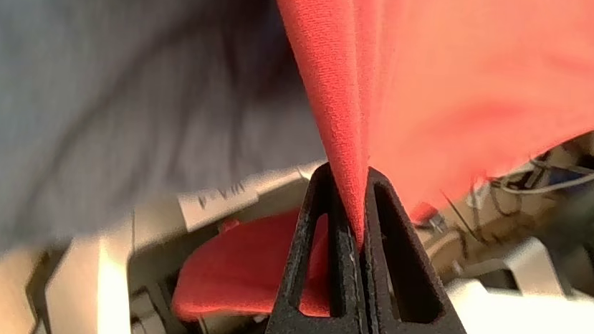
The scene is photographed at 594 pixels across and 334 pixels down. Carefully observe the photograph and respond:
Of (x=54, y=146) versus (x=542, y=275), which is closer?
(x=54, y=146)

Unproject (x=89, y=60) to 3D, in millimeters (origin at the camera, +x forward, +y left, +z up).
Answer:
(154, 67, 34)

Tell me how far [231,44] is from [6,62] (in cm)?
7.6

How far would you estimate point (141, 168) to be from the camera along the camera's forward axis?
178 millimetres

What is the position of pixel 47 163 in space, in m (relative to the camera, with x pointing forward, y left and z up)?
(0.157, 0.083, 0.001)

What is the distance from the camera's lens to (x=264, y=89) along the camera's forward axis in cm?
19.9

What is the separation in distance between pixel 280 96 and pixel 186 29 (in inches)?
1.98

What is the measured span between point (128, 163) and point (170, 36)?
4.9 centimetres

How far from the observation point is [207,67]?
18.0 cm

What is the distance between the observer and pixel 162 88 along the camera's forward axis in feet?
0.564

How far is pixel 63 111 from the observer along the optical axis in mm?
154

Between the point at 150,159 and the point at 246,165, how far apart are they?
0.045 meters

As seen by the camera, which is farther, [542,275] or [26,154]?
[542,275]

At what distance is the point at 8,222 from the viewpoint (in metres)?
0.156

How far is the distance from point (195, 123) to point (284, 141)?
45mm

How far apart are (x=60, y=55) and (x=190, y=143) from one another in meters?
0.056

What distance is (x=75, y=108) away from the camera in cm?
15.6

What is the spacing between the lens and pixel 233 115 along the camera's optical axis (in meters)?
0.194

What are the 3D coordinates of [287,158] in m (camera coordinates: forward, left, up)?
(0.220, 0.004, 0.004)

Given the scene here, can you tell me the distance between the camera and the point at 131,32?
15.9 cm
